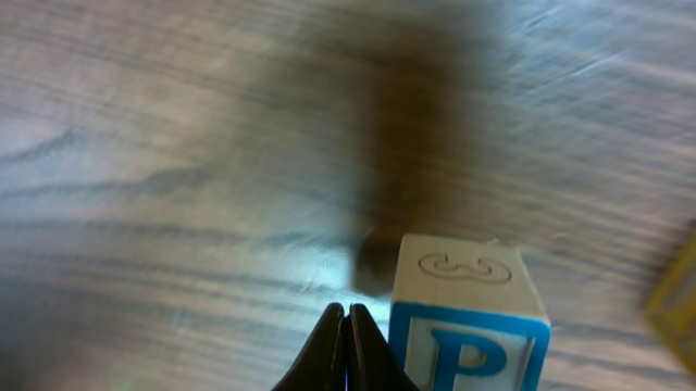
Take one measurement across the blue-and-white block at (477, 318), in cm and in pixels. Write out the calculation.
Physical size ~ 3.2 cm
Opposite edges: (392, 309), (549, 326)
Apparent size = sqrt((549 - 392)**2 + (326 - 309)**2) = 158 px
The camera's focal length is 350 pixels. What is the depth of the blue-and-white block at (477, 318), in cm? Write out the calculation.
Depth = focal length * physical size / apparent size = 350 * 3.2 / 158 = 7.1 cm
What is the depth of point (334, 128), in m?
0.09
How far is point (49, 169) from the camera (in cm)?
12.0
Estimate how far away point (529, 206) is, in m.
0.09
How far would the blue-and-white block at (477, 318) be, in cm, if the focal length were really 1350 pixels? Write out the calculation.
Depth = focal length * physical size / apparent size = 1350 * 3.2 / 158 = 27.3 cm
